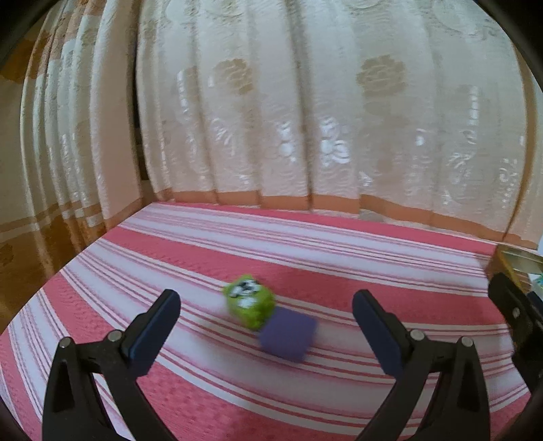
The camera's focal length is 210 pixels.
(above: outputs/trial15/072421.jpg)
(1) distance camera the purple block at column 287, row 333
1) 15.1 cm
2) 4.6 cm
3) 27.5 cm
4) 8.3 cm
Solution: 1) 15.1 cm
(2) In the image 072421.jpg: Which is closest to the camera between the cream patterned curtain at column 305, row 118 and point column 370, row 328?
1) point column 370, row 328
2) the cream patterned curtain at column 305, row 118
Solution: 1) point column 370, row 328
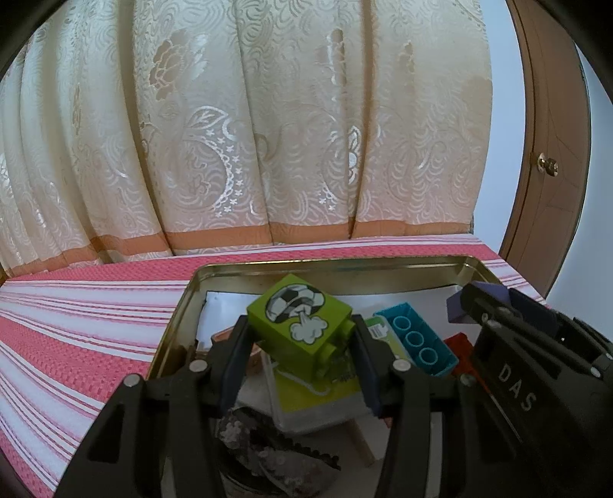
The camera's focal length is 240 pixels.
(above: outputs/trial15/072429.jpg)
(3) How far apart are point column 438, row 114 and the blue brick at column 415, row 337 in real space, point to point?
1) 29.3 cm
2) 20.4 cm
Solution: 1) 29.3 cm
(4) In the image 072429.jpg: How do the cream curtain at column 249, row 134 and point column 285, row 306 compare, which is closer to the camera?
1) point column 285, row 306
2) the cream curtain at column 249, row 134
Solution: 1) point column 285, row 306
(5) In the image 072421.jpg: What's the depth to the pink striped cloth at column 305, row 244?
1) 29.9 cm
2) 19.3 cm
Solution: 1) 29.9 cm
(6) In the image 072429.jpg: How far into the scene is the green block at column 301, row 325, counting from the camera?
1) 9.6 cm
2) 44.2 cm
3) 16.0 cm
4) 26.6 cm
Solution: 1) 9.6 cm
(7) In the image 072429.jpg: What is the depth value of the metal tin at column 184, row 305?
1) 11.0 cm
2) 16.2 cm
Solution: 2) 16.2 cm
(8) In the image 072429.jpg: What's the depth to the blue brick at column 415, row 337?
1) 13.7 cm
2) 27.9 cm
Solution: 1) 13.7 cm
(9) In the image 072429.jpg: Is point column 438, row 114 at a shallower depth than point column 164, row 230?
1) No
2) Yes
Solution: 2) Yes
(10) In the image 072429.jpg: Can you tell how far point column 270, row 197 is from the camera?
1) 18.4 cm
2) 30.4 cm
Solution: 2) 30.4 cm
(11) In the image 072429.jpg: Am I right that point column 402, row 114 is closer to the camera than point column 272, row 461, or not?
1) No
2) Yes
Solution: 1) No
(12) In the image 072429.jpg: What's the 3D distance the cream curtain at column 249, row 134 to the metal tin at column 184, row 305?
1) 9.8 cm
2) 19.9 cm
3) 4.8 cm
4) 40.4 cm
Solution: 2) 19.9 cm
